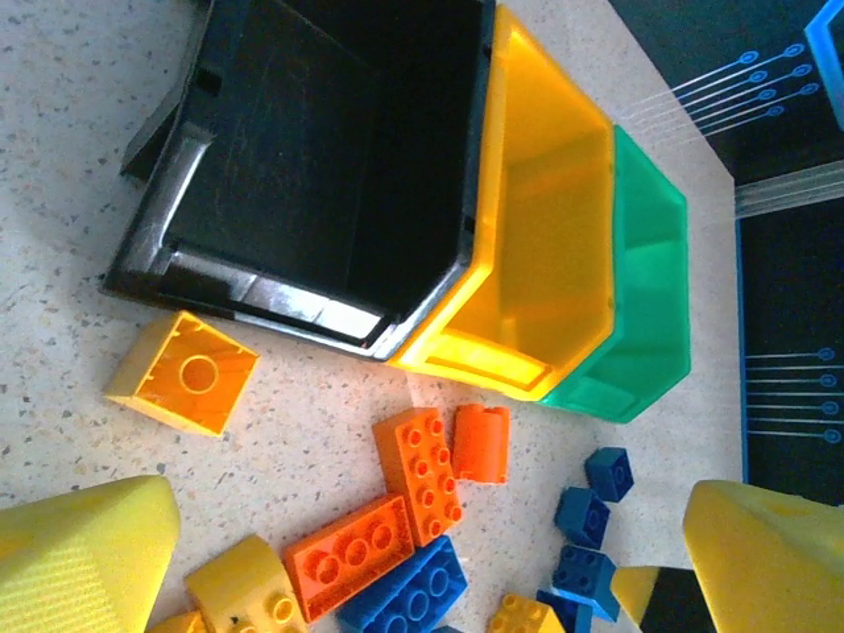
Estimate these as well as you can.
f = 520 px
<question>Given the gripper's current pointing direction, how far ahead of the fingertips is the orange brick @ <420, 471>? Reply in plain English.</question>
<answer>I'd say 5.1 inches.</answer>
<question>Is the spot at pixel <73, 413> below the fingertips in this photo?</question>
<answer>Nope.</answer>
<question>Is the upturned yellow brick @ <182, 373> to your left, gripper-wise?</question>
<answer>yep</answer>
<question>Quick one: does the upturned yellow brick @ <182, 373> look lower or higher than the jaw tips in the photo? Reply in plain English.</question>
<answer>In the photo, the upturned yellow brick @ <182, 373> appears higher than the jaw tips.</answer>
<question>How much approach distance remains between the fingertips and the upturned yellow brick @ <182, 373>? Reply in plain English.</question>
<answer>3.0 inches from the fingertips.</answer>
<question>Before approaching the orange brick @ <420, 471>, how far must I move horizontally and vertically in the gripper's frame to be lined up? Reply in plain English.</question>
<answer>Aligning the claw with the orange brick @ <420, 471> in the gripper's frame takes 0.2 inches to the left and 4.6 inches down.</answer>
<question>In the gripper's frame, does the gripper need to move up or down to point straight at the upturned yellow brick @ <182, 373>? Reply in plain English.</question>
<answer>To aim directly at the upturned yellow brick @ <182, 373>, the end effector must shift, in its own frame, down.</answer>
